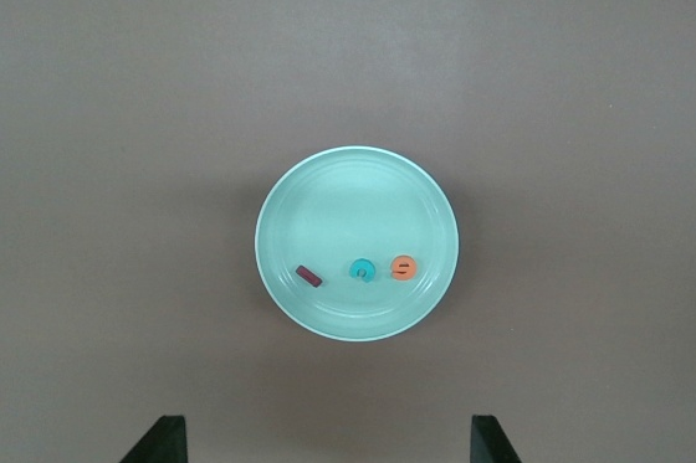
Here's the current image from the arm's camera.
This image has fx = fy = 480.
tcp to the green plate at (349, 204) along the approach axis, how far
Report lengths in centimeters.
Roughly 32 centimeters.

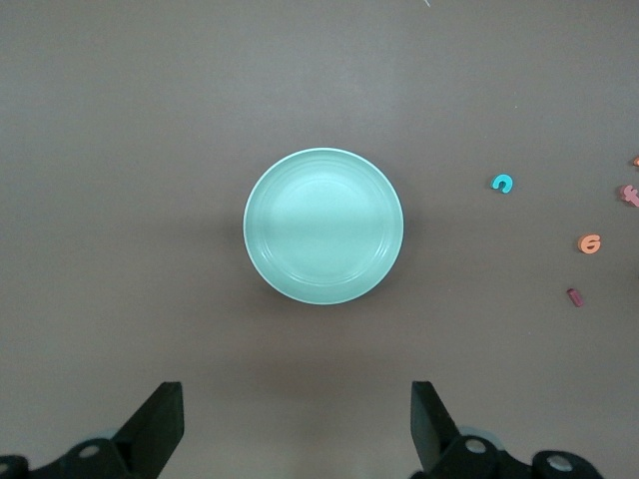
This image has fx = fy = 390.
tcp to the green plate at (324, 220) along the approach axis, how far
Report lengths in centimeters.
Roughly 34 centimeters.

